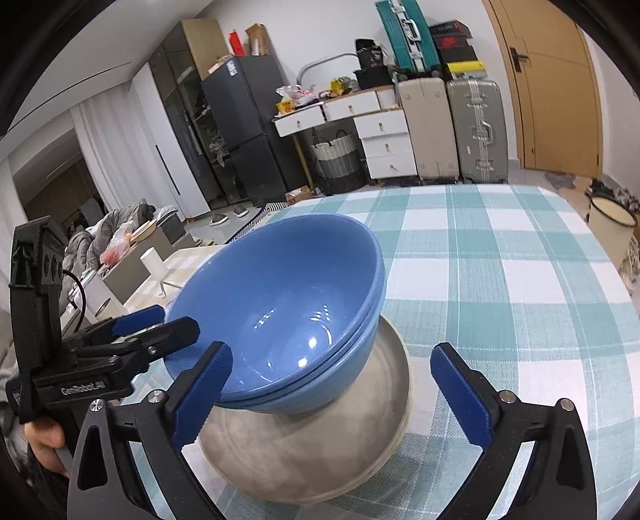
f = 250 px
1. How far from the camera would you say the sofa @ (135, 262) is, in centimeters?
101.2 cm.
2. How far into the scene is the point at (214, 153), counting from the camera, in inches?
93.9 in.
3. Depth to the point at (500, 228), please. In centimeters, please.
33.7 cm.
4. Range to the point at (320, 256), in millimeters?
228 mm.
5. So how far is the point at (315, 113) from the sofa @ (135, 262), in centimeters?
162.3 cm.
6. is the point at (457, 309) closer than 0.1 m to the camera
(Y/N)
N.
